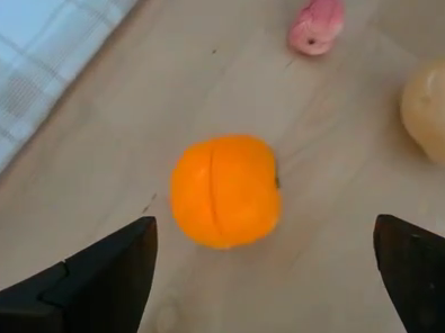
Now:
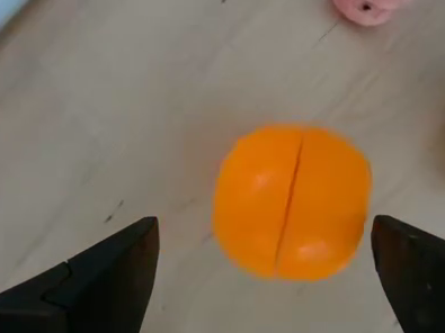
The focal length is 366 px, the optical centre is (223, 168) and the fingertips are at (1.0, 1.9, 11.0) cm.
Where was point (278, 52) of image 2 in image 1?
[256, 81]
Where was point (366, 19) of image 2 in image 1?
[313, 50]
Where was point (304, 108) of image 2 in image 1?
[280, 118]
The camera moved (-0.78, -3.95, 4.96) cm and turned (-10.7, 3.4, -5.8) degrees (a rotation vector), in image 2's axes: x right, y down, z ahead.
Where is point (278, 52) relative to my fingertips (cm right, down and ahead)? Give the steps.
In image 1: (256, 81)
Lens distortion: small
With the camera's turn undone = (256, 81) rotated by (10.7, -3.4, 5.8) degrees = (248, 8)
Parallax in y = 8 - 52 = -44 px
Pixels from centre = 8 - 168 = -160 px
Depth = (focal length * move down - pixels from centre * move ahead) / parallax = (366 * (-3.95) - (-160) * 4.96) / (-44) = (-1445.7 - (-793.6)) / (-44) = -652.1 / (-44) = 14.8 cm
Right of the camera = (x - centre x) * depth / focal length = (278 - 223) * 14.8 / 366 = 2.2 cm
Down from the camera = (y - centre y) * depth / focal length = (52 - 168) * 14.8 / 366 = -4.7 cm
Offset = (right, down, depth) - fingertips = (2.2, -4.7, 14.8) - (1.0, 1.9, 11.0) = (1.2, -6.6, 3.8) cm
Between the fingers? no
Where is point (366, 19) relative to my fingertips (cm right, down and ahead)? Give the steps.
In image 1: (313, 50)
Lens distortion: small
With the camera's turn undone = (313, 50) rotated by (10.7, -3.4, 5.8) degrees = (312, -19)
Parallax in x = 312 - 366 = -54 px
Pixels from centre = 312 - 223 = 89 px
Depth = (focal length * move right - pixels from centre * move ahead) / parallax = (366 * (-0.78) - 89 * 4.96) / (-54) = (-285.48 - 441.44) / (-54) = -726.92 / (-54) = 13.5 cm
Right of the camera = (x - centre x) * depth / focal length = (366 - 223) * 13.5 / 366 = 5.3 cm
Down from the camera = (y - centre y) * depth / focal length = (19 - 168) * 13.5 / 366 = -5.5 cm
Offset = (right, down, depth) - fingertips = (5.3, -5.5, 13.5) - (1.0, 1.9, 11.0) = (4.3, -7.4, 2.5) cm
Between the fingers? no
